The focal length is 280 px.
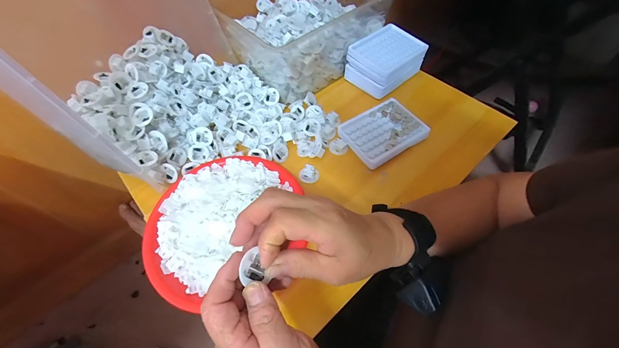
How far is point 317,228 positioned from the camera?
206mm

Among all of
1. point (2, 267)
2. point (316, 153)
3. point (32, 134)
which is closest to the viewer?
point (316, 153)

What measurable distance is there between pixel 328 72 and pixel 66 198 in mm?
651

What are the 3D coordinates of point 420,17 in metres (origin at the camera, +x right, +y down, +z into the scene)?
(0.471, -0.665, 1.170)

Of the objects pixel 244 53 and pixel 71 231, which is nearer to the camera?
pixel 244 53

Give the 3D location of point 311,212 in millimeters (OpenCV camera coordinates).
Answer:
(2, 30, 214)

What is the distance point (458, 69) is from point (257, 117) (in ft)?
4.057

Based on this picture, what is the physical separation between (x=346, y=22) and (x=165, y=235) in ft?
1.520

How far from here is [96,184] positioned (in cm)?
65.6

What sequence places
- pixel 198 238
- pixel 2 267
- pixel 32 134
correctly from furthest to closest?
pixel 2 267 → pixel 32 134 → pixel 198 238

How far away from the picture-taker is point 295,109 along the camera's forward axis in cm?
52.0

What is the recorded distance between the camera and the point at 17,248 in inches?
25.46

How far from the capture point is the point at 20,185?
0.547 m

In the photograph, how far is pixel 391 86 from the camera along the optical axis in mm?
524

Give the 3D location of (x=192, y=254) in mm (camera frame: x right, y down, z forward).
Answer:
(-162, 112, 381)

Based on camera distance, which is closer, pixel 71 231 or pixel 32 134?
pixel 32 134

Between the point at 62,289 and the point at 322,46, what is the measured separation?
0.961 m

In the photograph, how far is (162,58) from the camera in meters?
0.493

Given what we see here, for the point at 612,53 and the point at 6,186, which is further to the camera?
the point at 612,53

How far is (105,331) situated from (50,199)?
18.43 inches

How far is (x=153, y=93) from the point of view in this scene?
1.487ft

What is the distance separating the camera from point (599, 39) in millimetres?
1133

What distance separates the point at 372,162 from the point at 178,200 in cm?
30.8
